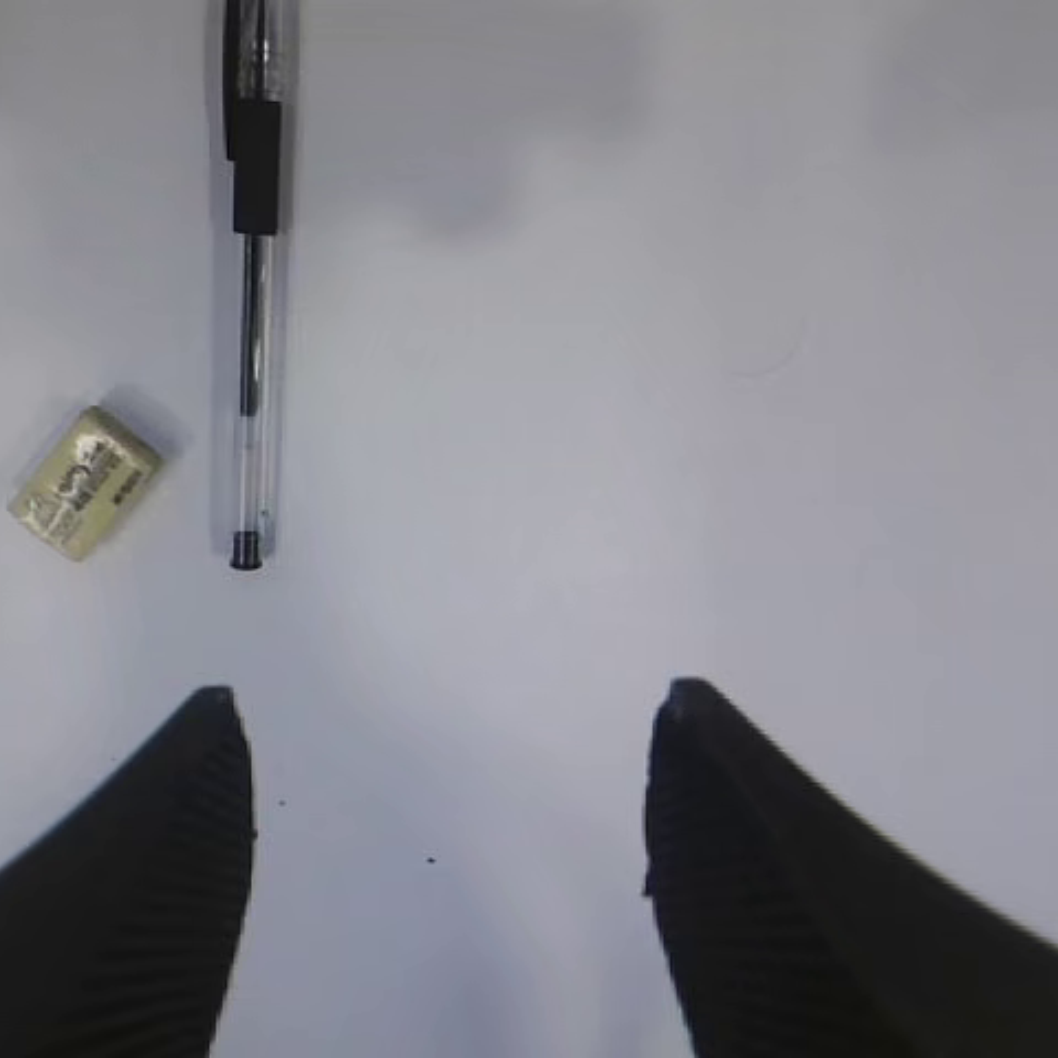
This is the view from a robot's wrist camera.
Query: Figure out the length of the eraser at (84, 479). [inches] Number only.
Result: 1.4
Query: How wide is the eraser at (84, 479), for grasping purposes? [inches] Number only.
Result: 0.9
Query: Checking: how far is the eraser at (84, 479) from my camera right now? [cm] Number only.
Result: 26.2
